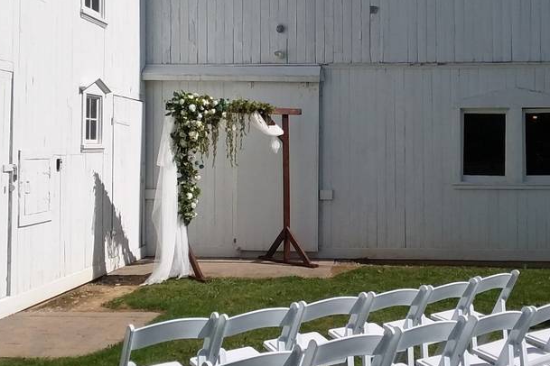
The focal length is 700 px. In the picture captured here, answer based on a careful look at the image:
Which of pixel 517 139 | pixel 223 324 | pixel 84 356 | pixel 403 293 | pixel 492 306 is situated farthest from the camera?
pixel 517 139

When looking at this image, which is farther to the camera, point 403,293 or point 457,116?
point 457,116

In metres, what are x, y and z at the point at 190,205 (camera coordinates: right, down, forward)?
(-1.13, 0.31, 9.51)

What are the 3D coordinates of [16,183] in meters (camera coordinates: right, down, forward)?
(-2.76, 0.00, 7.74)

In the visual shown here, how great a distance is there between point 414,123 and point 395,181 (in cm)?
101

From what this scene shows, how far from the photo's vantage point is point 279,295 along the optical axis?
8.34m

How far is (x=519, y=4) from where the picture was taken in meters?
10.8

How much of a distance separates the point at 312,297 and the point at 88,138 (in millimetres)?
3913

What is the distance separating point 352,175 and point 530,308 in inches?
298

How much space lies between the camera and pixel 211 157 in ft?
37.5

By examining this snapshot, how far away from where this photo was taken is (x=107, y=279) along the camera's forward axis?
9723 millimetres

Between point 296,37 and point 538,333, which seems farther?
point 296,37

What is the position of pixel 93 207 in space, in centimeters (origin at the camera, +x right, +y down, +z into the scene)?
(-243, 33, 961)

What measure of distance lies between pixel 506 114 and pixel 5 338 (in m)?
7.96

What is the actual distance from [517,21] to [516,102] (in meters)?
1.30

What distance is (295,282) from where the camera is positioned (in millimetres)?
9187

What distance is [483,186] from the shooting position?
431 inches

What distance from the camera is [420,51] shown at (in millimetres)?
11081

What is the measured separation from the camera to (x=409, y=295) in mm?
4501

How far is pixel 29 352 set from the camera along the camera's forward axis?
6.25 meters

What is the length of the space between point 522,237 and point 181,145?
5.62 meters

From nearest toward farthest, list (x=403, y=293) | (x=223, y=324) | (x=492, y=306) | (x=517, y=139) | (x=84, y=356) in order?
(x=223, y=324) → (x=403, y=293) → (x=84, y=356) → (x=492, y=306) → (x=517, y=139)

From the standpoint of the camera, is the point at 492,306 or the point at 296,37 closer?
the point at 492,306
